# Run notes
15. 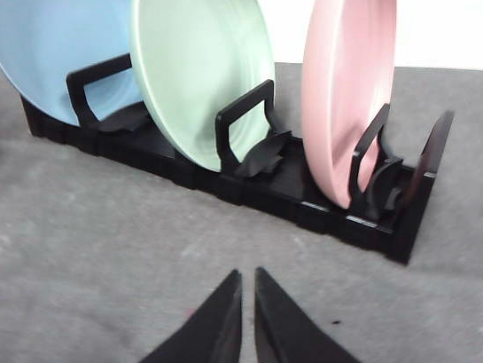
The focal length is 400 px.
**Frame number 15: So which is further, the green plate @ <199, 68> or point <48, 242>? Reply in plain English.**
My answer is the green plate @ <199, 68>.

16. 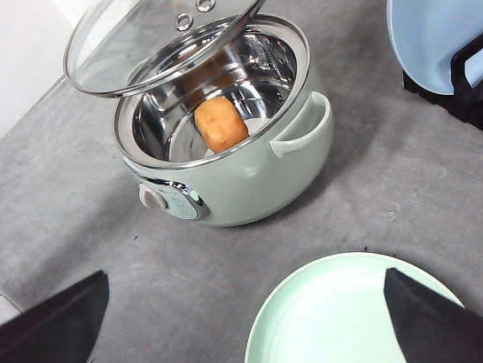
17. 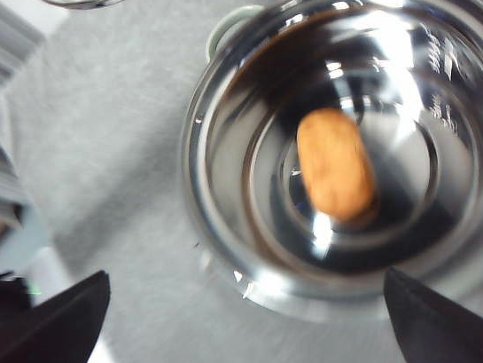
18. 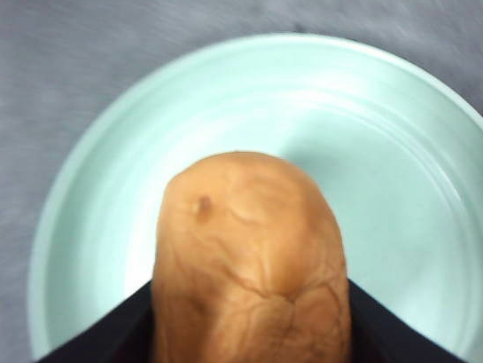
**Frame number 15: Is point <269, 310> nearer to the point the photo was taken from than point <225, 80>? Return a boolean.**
true

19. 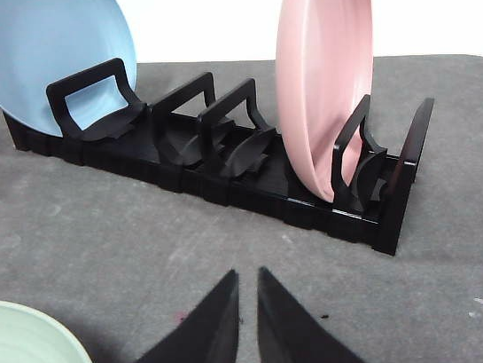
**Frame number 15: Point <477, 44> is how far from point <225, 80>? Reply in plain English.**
It comes to 19.5 inches.

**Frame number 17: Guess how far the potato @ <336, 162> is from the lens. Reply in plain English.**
Close to 11.6 inches.

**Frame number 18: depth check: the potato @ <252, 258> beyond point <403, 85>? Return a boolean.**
false

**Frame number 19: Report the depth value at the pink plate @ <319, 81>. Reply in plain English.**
About 13.4 inches.

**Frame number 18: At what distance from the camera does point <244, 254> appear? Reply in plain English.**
I'd estimate 3.3 inches.

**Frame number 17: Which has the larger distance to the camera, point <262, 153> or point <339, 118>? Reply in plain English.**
Farther: point <262, 153>

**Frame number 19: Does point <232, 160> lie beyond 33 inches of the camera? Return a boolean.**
false

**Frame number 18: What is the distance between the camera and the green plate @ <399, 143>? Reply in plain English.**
6.7 inches.

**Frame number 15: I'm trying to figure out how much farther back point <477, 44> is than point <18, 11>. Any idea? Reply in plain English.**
11.0 inches more distance.

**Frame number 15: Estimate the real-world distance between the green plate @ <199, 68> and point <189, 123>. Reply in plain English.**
The distance is about 2.3 inches.

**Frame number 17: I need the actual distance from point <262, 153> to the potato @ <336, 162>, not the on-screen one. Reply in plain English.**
About 3.7 inches apart.

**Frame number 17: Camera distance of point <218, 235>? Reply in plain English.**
Roughly 11.4 inches.

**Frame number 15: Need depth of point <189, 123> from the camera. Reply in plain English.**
I'd estimate 14.0 inches.

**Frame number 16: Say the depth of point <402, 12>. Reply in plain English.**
It's about 16.1 inches away.

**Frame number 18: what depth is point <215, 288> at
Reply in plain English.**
Approximately 3.3 inches.

